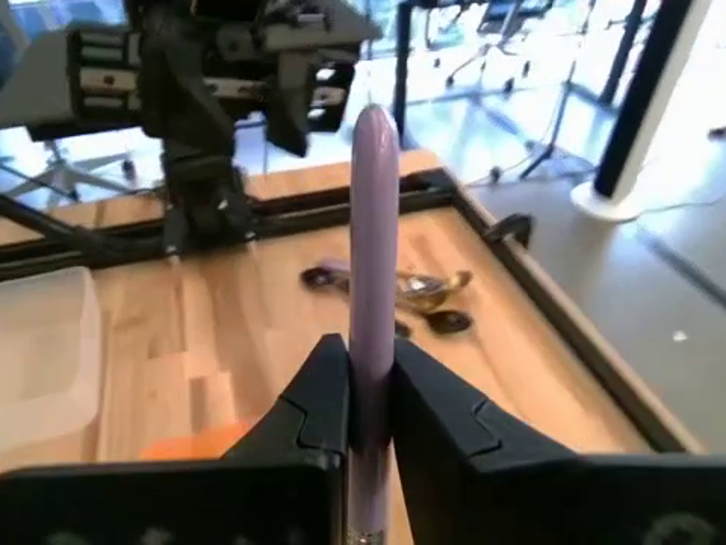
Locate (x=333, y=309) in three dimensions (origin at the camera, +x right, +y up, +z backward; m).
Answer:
(-0.036, -0.045, -0.592)

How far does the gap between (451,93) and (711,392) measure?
2371mm

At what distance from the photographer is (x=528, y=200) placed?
7.620 ft

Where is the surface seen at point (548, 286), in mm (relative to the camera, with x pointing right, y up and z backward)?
(223, -17, -607)

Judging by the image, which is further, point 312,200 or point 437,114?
point 437,114

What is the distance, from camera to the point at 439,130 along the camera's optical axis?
2869 millimetres

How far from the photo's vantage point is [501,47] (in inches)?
132.41

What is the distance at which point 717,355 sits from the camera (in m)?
1.659

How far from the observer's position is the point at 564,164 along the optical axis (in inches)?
101.36

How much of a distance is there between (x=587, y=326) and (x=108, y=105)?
1.690 ft

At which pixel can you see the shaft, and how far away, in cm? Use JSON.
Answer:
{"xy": [371, 356], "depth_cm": 8.9}

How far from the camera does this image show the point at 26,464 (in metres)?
0.433

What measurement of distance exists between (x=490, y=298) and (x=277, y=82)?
401 mm

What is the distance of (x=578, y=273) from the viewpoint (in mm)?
1955

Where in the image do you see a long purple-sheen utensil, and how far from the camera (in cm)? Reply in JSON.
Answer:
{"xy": [371, 227], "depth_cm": 8.3}

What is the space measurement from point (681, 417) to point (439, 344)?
130.1cm

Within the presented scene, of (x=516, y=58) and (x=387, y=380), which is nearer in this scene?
(x=387, y=380)

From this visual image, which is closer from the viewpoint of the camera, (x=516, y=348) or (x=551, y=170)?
(x=516, y=348)

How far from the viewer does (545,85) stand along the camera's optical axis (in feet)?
11.060
